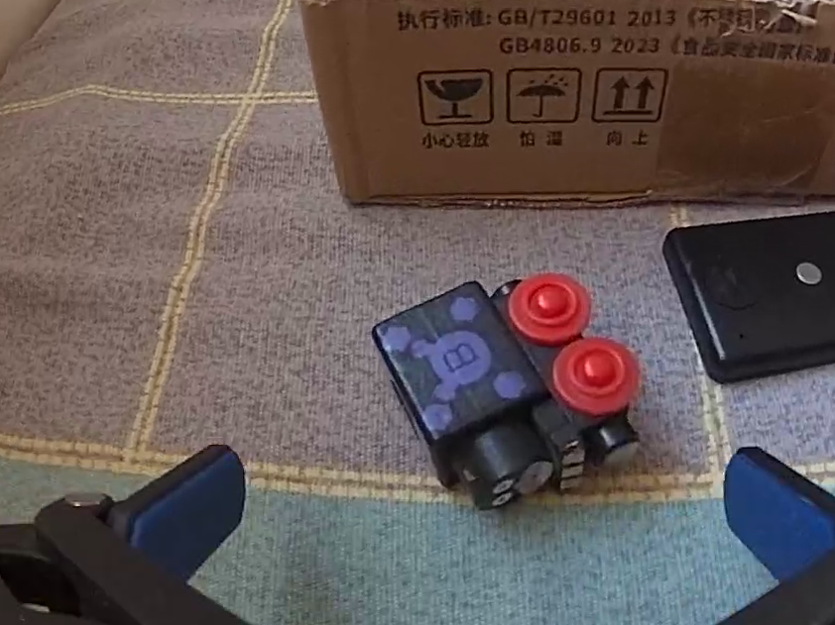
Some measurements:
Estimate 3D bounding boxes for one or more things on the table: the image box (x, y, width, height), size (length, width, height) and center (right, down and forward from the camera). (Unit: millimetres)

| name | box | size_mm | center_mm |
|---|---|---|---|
| black toy train | [373, 273, 269, 235] | [51, 48, 36] | [22, 20, 171] |

